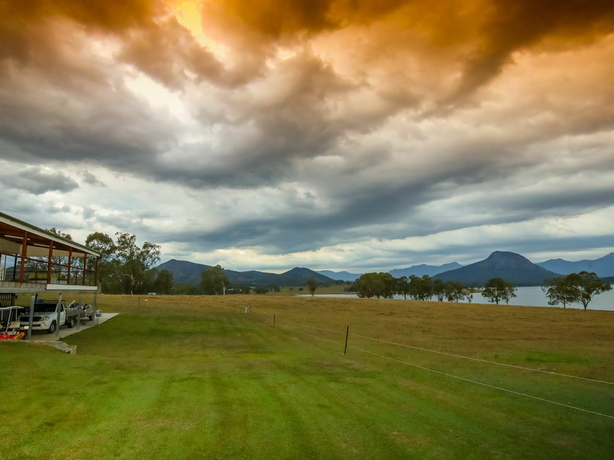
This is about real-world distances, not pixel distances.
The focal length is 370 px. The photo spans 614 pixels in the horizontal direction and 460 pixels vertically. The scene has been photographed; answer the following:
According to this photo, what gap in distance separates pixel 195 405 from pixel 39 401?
3587 mm

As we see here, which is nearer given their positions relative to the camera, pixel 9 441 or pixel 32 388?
pixel 9 441

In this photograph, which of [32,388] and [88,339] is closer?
[32,388]

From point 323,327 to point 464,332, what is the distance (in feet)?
41.8

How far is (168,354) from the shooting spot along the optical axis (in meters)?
18.0

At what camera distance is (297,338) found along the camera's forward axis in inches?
1043

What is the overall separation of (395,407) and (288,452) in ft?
14.4

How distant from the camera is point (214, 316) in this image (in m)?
38.6

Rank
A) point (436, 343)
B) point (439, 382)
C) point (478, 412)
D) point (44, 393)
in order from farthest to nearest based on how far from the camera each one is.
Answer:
point (436, 343) > point (439, 382) > point (478, 412) > point (44, 393)

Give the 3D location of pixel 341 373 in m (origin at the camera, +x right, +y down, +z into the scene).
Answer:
(1.36, 5.73, 14.84)

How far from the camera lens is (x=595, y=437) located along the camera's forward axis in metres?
9.28

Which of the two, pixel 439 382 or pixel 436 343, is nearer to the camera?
pixel 439 382

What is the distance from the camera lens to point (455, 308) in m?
69.9

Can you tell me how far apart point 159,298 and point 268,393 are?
64.2m

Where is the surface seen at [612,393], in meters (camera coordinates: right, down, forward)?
(10.81, 5.82, 13.74)

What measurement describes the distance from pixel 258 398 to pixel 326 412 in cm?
199

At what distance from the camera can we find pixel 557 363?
19765mm

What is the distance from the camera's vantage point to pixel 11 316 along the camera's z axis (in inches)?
827

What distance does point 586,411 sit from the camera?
37.6 feet

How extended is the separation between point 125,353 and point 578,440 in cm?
1777

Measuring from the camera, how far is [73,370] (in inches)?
460

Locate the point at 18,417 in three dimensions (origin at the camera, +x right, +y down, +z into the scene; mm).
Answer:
(-5983, 3892, 7396)

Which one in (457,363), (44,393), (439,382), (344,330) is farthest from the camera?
(344,330)
